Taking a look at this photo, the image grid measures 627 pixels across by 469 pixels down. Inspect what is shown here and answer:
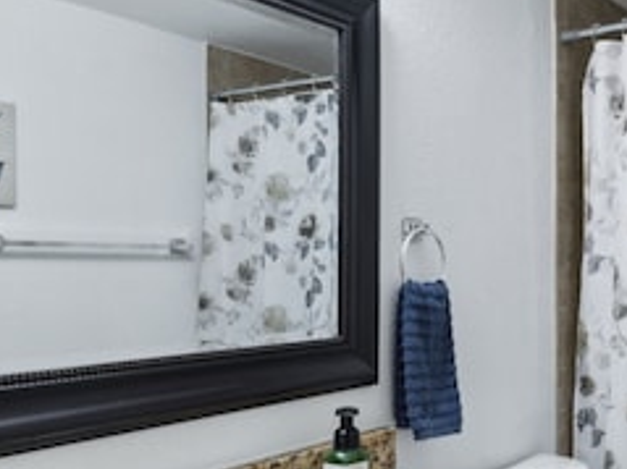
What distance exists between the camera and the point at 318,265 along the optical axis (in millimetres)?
1395

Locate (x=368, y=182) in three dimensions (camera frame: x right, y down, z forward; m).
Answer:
(0.11, -0.10, 1.44)

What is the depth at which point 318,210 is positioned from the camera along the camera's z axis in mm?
1398

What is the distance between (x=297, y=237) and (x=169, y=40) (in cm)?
36

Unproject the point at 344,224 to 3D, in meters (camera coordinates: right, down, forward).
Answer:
(0.07, -0.02, 1.42)

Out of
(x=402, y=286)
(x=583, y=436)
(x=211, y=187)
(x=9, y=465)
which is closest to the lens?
(x=9, y=465)

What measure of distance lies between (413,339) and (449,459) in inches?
13.0

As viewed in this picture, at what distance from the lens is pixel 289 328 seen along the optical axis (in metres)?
1.35

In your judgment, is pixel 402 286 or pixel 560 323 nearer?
pixel 402 286

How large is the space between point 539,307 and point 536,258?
0.44 ft

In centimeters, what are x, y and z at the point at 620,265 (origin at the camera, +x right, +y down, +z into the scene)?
(80, 8, 186)

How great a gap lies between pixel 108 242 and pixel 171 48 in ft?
1.00

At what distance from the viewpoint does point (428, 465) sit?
1.57 m

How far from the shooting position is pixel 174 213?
122 centimetres

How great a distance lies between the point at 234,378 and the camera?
125 centimetres

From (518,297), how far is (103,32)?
112 centimetres

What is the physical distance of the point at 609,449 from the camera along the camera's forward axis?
1.84 meters

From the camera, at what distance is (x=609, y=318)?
188cm

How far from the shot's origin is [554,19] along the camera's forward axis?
202 cm

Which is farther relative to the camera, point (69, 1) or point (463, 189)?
point (463, 189)

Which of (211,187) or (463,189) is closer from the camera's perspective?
(211,187)

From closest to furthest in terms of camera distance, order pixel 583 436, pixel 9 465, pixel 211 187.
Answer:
pixel 9 465
pixel 211 187
pixel 583 436

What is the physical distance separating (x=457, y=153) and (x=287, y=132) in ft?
1.59
